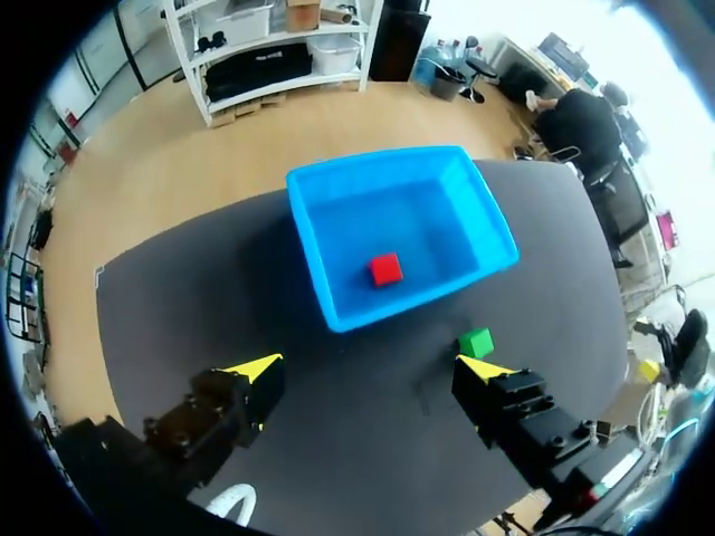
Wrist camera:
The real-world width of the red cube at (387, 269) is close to 3.5cm.
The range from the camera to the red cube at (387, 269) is 24.6cm.
